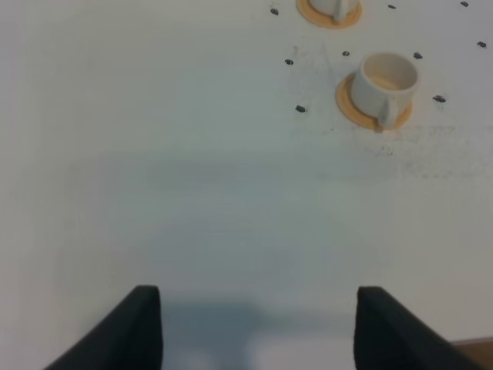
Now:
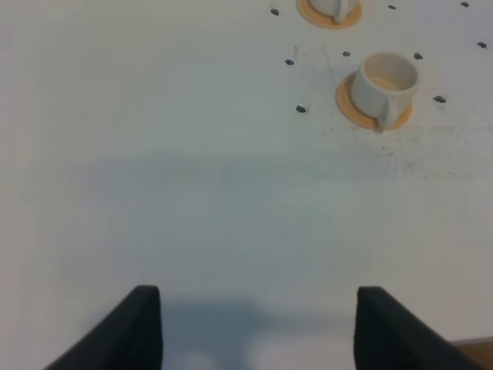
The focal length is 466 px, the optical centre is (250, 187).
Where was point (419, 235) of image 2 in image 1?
[419, 235]
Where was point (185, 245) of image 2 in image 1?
[184, 245]
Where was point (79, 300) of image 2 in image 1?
[78, 300]
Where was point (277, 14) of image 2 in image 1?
[277, 13]
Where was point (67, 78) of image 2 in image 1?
[66, 78]
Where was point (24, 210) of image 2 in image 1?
[22, 210]
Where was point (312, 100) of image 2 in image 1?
[311, 100]
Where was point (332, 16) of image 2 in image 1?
[332, 16]
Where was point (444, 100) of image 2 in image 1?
[444, 100]
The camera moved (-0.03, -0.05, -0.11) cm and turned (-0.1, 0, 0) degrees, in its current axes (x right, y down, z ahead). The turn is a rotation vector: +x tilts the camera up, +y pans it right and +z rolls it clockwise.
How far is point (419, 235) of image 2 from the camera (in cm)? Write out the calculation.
In image 1: (419, 235)
Lens distortion: small
Corrected for the turn = (419, 235) rotated by (0.1, 0, 0) degrees = (419, 234)
Parallax in y = 234 − 235 = -1 px, too small to triangulate
Depth by eye ≈ 38.4 cm
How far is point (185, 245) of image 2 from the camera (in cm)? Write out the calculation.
In image 1: (184, 245)
Lens distortion: small
Corrected for the turn = (184, 245) rotated by (0.1, 0, 0) degrees = (184, 244)
Parallax in x = 184 − 185 = -1 px, too small to triangulate
Depth by eye ≈ 36.1 cm
